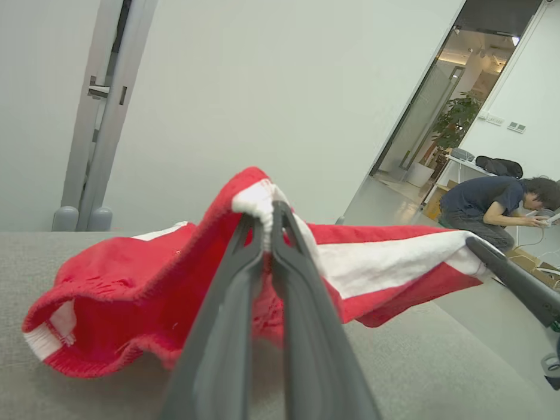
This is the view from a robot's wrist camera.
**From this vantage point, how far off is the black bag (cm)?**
Seen from the camera, the black bag lies at a depth of 307.9 cm.

